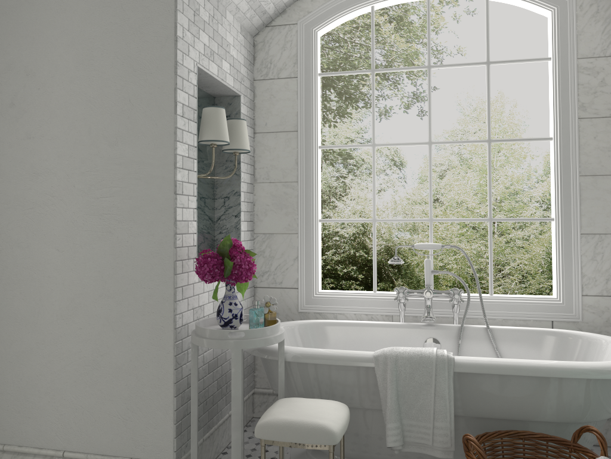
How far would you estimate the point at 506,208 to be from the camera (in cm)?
825

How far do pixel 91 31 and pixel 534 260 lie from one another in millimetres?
7304

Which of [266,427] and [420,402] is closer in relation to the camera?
[266,427]

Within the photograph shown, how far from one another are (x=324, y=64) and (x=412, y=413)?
24.1ft

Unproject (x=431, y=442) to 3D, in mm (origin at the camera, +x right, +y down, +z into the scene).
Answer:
(566, 1060, 2384)

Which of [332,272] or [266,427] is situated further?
[332,272]

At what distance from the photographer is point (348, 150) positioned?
8.83m

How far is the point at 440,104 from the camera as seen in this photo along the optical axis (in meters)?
8.52

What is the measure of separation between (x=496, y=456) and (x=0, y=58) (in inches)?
126

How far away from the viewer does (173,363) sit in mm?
2624

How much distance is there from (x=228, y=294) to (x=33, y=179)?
1.25 m

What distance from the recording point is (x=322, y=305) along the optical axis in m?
3.69

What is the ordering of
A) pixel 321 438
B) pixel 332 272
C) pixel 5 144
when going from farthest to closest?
pixel 332 272, pixel 5 144, pixel 321 438

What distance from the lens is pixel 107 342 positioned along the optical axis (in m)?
2.71

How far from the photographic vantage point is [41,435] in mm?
2785

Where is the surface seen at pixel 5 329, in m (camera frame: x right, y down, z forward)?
(-1.62, 0.66, 2.85)

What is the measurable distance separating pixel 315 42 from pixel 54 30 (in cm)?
170

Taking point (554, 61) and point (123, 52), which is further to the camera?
point (554, 61)

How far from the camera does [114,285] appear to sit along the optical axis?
8.90 feet

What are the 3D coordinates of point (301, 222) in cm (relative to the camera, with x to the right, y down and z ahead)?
(-3, 10, 374)

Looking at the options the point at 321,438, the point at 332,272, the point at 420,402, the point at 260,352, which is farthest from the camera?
the point at 332,272

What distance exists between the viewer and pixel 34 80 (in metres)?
2.86

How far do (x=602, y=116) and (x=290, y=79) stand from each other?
206cm
